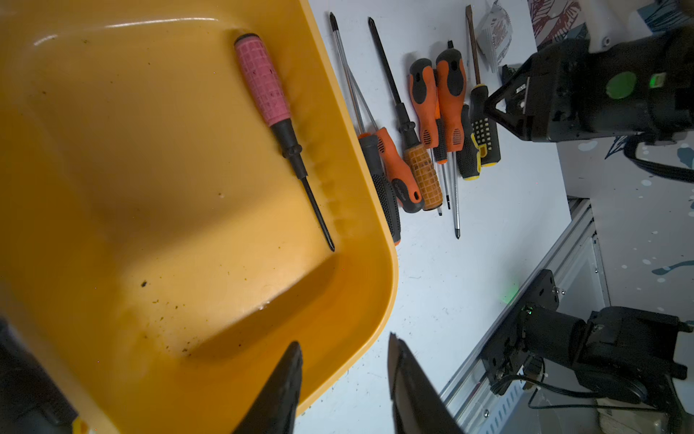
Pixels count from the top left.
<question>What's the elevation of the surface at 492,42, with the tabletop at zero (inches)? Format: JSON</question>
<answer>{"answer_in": 0.7}</answer>
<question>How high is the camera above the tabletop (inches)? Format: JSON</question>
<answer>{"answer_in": 7.8}</answer>
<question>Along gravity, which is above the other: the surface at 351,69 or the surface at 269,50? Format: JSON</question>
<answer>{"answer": "surface at 269,50"}</answer>
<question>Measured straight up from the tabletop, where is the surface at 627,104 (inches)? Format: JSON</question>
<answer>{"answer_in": 5.9}</answer>
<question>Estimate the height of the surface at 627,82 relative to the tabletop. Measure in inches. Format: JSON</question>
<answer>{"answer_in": 5.9}</answer>
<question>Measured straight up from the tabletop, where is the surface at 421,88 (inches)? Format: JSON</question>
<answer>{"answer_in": 0.7}</answer>
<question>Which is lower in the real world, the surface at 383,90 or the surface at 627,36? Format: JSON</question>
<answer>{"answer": "surface at 383,90"}</answer>
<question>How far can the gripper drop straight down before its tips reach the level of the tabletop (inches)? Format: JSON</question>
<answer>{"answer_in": 4.5}</answer>
